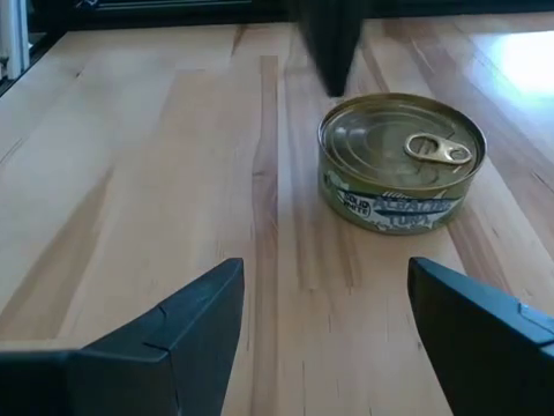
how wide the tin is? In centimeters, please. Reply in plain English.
The true width of the tin is 7.9 cm.
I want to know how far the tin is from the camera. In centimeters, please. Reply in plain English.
The estimated depth of the tin from the camera is 18.2 cm.
